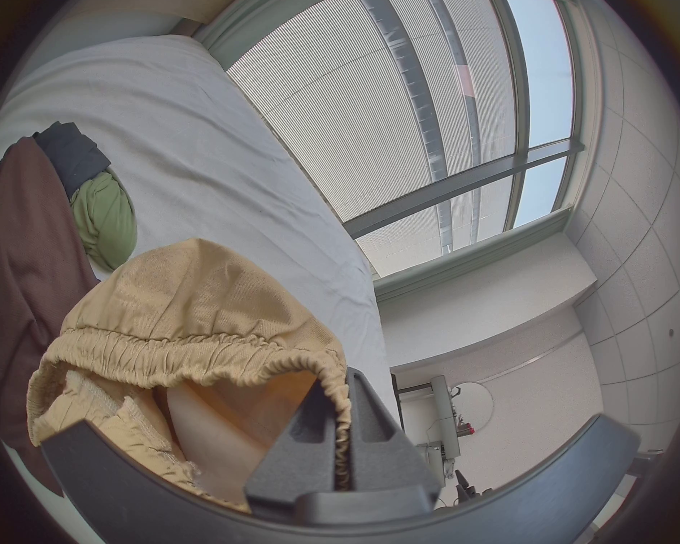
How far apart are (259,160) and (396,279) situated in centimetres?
164.1

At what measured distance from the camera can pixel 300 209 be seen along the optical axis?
2.544ft

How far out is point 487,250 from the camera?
165.2cm

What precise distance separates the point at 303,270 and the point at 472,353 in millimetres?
2702

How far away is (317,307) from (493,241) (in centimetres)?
195.7

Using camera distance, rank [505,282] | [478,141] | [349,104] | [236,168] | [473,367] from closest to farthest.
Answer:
[236,168] < [349,104] < [478,141] < [505,282] < [473,367]

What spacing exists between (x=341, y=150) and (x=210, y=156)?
3.202ft

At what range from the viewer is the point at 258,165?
22.48 inches

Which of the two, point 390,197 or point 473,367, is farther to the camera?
point 473,367

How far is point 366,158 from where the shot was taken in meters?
1.172

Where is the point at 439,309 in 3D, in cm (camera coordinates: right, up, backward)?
(111.0, -41.6, -193.3)

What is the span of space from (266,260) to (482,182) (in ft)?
5.246

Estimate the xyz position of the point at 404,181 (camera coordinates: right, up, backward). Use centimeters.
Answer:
(49.5, 69.5, -131.8)

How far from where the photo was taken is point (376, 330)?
3.889 feet

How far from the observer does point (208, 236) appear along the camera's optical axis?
321 millimetres

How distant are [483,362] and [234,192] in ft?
10.080

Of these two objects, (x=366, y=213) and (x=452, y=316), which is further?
(x=452, y=316)

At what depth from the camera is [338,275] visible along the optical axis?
2.997ft

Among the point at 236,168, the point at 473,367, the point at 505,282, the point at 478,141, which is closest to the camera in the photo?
the point at 236,168

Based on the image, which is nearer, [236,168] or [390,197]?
[236,168]

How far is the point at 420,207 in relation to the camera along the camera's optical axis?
1323 mm

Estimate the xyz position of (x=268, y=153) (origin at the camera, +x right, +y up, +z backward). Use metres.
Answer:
(-0.292, 0.490, -0.663)

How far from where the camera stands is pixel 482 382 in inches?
74.46
